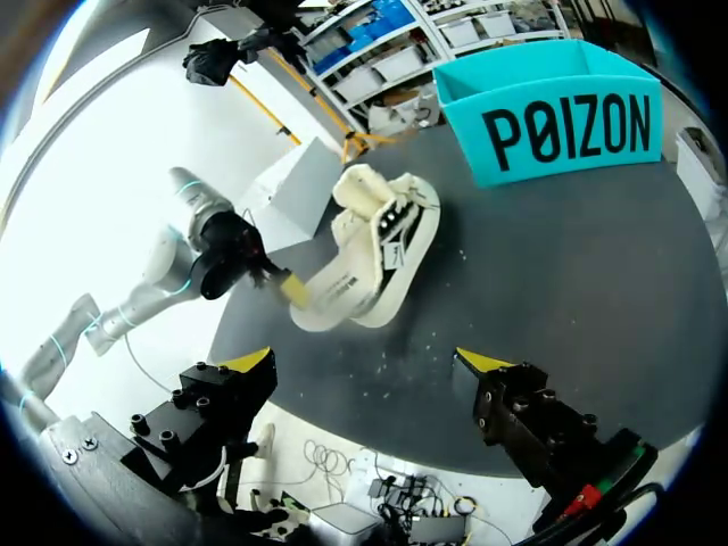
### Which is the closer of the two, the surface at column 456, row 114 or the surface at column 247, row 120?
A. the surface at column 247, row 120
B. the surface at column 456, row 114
B

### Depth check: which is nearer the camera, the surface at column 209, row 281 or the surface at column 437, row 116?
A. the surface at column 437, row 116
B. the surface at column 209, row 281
B

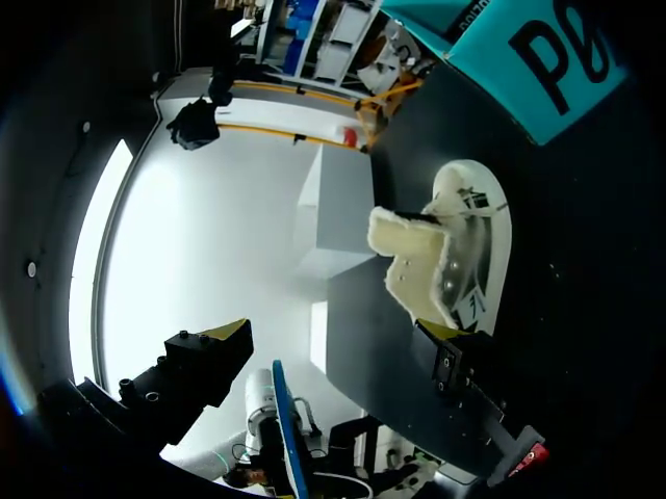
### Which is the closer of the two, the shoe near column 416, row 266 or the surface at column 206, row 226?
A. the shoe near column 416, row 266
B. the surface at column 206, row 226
A

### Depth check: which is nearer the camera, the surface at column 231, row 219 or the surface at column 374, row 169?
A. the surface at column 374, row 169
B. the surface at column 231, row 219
A

